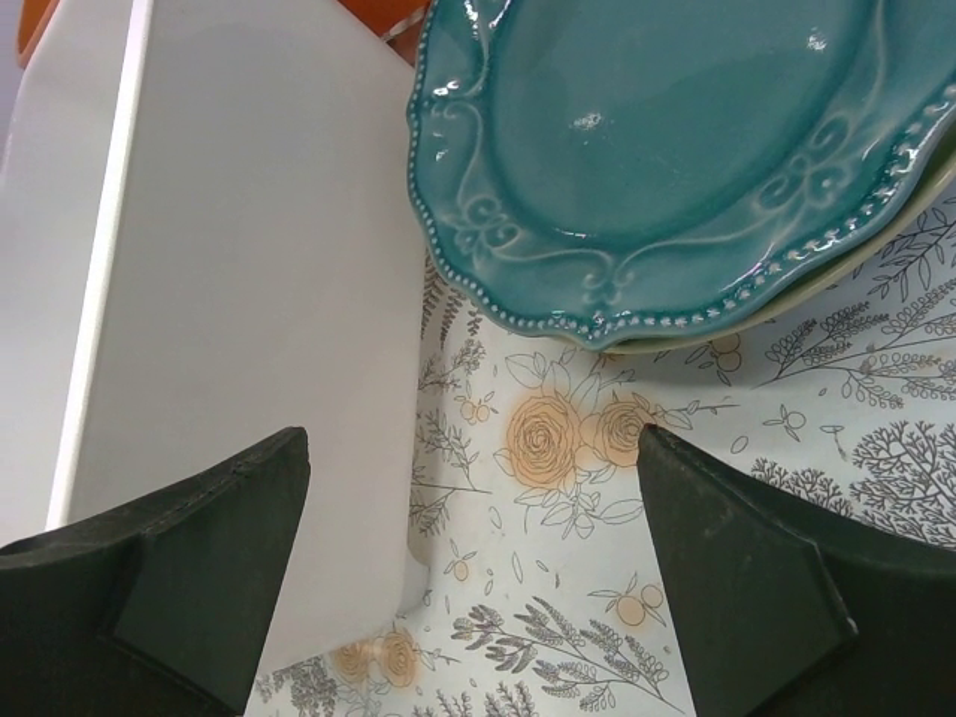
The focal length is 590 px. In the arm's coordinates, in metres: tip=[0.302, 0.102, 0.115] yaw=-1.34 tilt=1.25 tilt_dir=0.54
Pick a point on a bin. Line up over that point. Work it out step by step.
Bin: pixel (226, 269)
Where the gripper would land: (657, 466)
Error right in the picture ≈ -0.092 m
Error up in the picture ≈ 0.065 m
Picture right, in the arm's axes = (cos(yaw), sin(yaw)) = (cos(-1.34), sin(-1.34)) = (0.229, -0.973)
Picture up, in the arm's axes = (-sin(yaw), cos(yaw)) = (0.973, 0.229)
Move = error right · picture right + error up · picture up = -0.092 · (0.229, -0.973) + 0.065 · (0.973, 0.229) = (0.042, 0.104) m
Target = tip + move = (0.302, 0.102) + (0.042, 0.104) = (0.344, 0.206) m
Distance to move = √(0.042² + 0.104²) = 0.112 m
Lined up before moving (within 0.02 m)? 0.112 ≥ 0.02, so no
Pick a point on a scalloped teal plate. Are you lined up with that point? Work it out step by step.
Scalloped teal plate: pixel (657, 150)
Where the gripper would land: (657, 466)
Error right in the picture ≈ 0.035 m
Error up in the picture ≈ 0.092 m
Picture right, in the arm's axes = (cos(yaw), sin(yaw)) = (cos(-1.34), sin(-1.34)) = (0.229, -0.973)
Picture up, in the arm's axes = (-sin(yaw), cos(yaw)) = (0.973, 0.229)
Move = error right · picture right + error up · picture up = 0.035 · (0.229, -0.973) + 0.092 · (0.973, 0.229) = (0.098, -0.013) m
Target = tip + move = (0.302, 0.102) + (0.098, -0.013) = (0.400, 0.089) m
Distance to move = √(0.098² + (-0.013)²) = 0.099 m
Lined up (within 0.02 m)? 0.099 ≥ 0.02, so no
